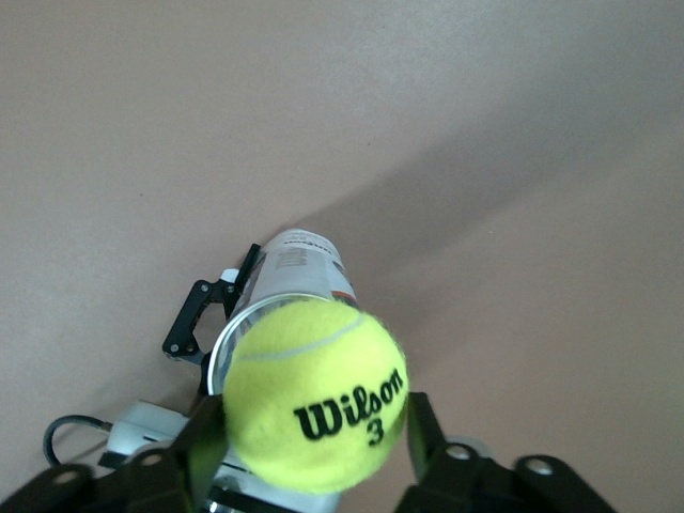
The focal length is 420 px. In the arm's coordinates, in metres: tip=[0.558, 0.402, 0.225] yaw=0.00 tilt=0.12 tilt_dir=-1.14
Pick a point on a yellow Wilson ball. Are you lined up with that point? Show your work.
Yellow Wilson ball: at (313, 393)
Going straight down, the gripper lands at: (317, 408)
Gap right in the image ≈ 0.000 m
Gap up in the image ≈ 0.027 m
Image right, in the arm's axes = (cos(yaw), sin(yaw)) = (cos(0.00), sin(0.00)) = (1.000, 0.000)
Image up, in the arm's axes = (-sin(yaw), cos(yaw)) = (0.000, 1.000)
Move = gap right × image right + gap up × image up = 0.000 × (1.000, 0.000) + 0.027 × (0.000, 1.000) = (0.000, 0.027) m
Goal = tip + move = (0.558, 0.402) + (0.000, 0.027) = (0.558, 0.429) m
Length of the move = √(0.000² + 0.027²) = 0.027 m
Lined up (within 0.02 m)? 0.027 ≥ 0.02, so no
